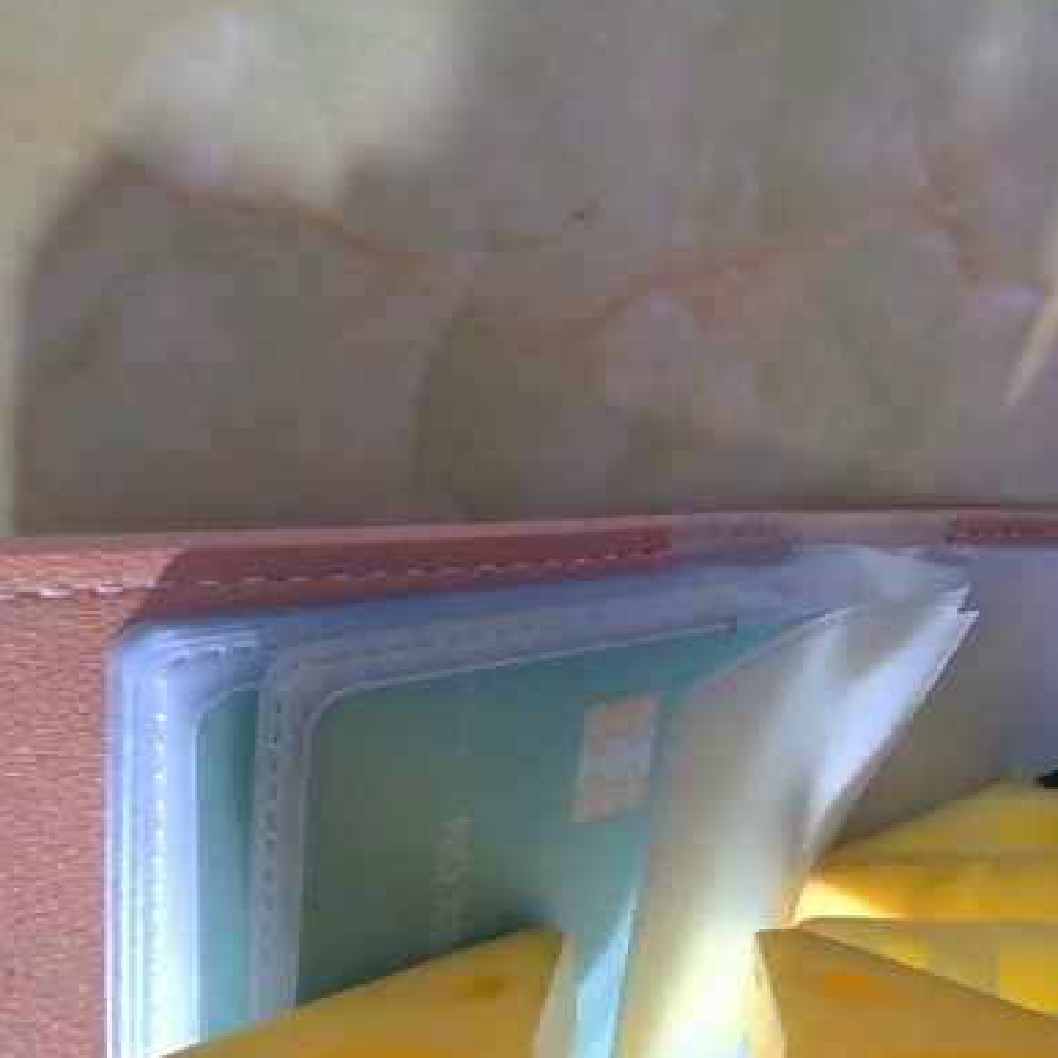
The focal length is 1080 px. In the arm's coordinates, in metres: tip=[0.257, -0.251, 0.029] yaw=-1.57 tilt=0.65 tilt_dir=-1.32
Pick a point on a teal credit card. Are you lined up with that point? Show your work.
Teal credit card: pixel (459, 812)
Going straight down, the gripper lands at: (626, 884)
Offset right in the picture ≈ -0.017 m
Offset up in the picture ≈ 0.016 m
Picture right, in the arm's axes = (cos(yaw), sin(yaw)) = (cos(-1.57), sin(-1.57)) = (0.001, -1.000)
Picture up, in the arm's axes = (-sin(yaw), cos(yaw)) = (1.000, 0.001)
Move = offset right × picture right + offset up × picture up = -0.017 × (0.001, -1.000) + 0.016 × (1.000, 0.001) = (0.016, 0.017) m
Goal = tip + move = (0.257, -0.251) + (0.016, 0.017) = (0.273, -0.234) m
Length of the move = √(0.016² + 0.017²) = 0.023 m
Lined up (within 0.02 m)? 0.023 ≥ 0.02, so no
